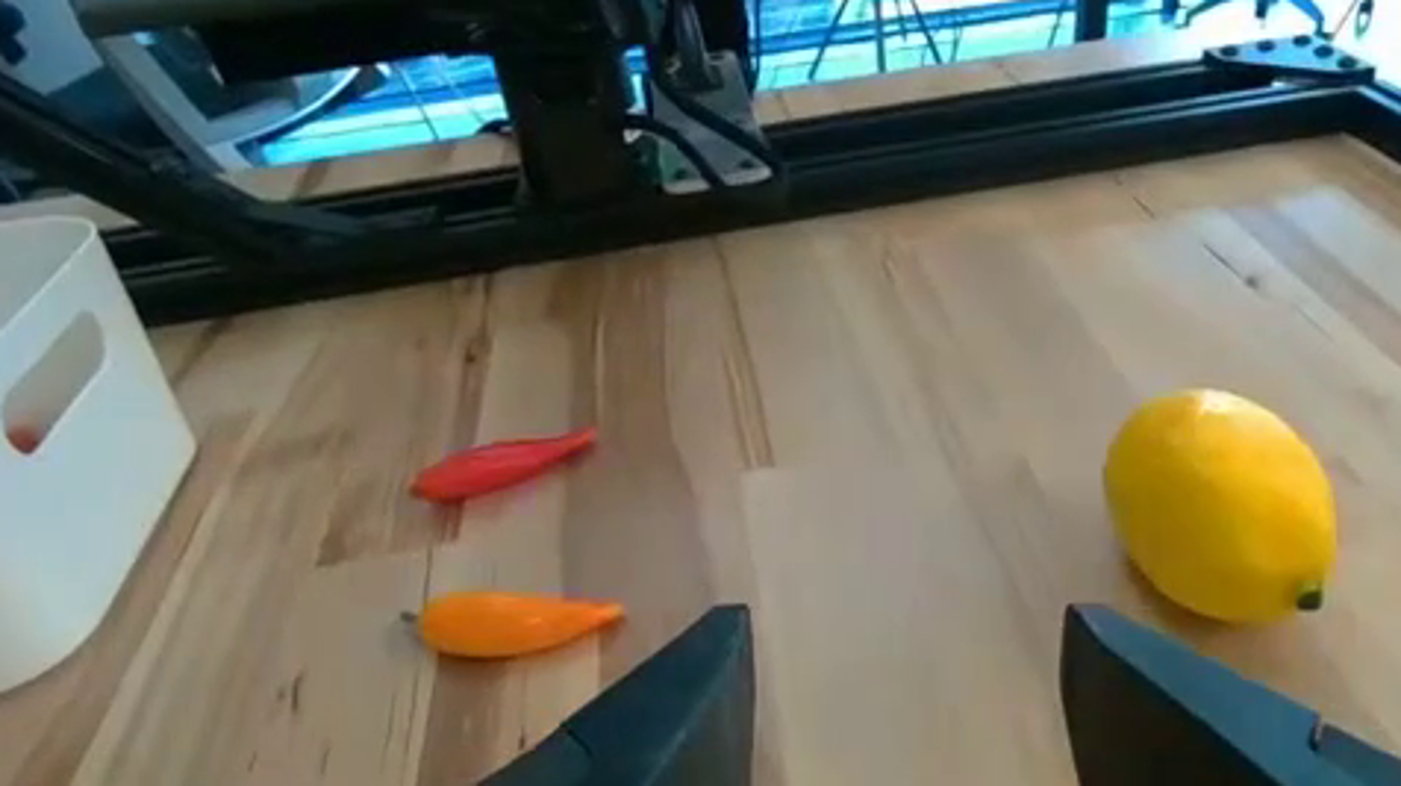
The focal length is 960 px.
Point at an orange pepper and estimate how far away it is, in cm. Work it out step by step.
Pixel: (481, 625)
Opposite edges: (416, 625), (604, 625)
Size in pixels = 604 - 416 = 188 px
Physical size ≈ 5.0 cm
Distance from the camera = focal length * physical size / size in pixels = 960 * 5.0 / 188 = 25.5 cm
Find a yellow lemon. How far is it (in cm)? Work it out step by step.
Pixel: (1219, 498)
Opposite edges: (1192, 388), (1250, 620)
Size in pixels = sqrt((1250 - 1192)^2 + (620 - 388)^2) = 239 px
Physical size ≈ 5.9 cm
Distance from the camera = focal length * physical size / size in pixels = 960 * 5.9 / 239 = 23.7 cm
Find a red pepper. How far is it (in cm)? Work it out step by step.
Pixel: (481, 469)
Opposite edges: (412, 488), (594, 439)
Size in pixels = sqrt((594 - 412)^2 + (488 - 439)^2) = 188 px
Physical size ≈ 5.8 cm
Distance from the camera = focal length * physical size / size in pixels = 960 * 5.8 / 188 = 29.6 cm
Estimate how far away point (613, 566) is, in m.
0.277
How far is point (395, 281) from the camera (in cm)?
42.4
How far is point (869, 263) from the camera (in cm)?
40.3
